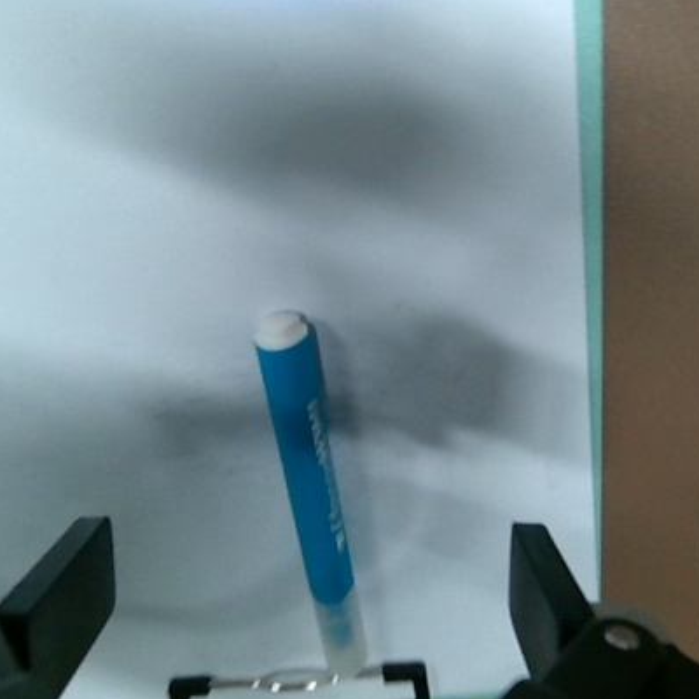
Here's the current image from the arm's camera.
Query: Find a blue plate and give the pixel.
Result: not found
